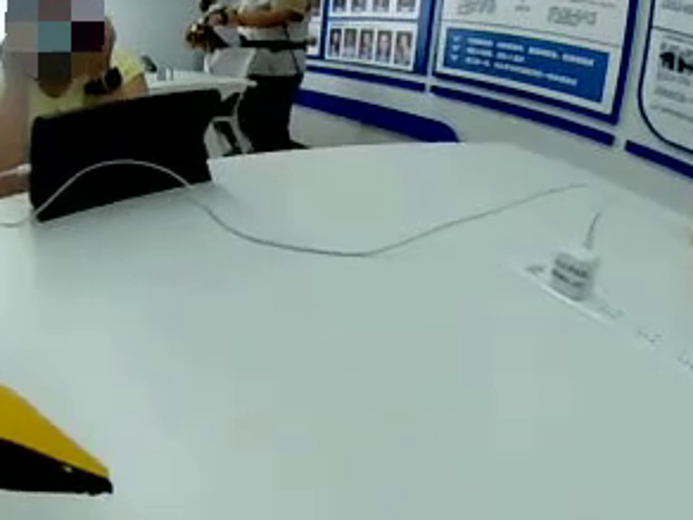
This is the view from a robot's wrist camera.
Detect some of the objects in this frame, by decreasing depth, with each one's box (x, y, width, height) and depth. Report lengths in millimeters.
- office chair: [204, 47, 52, 107]; 2150 mm
- black laptop: [28, 90, 193, 131]; 468 mm
- white power adapter: [548, 245, 50, 57]; 390 mm

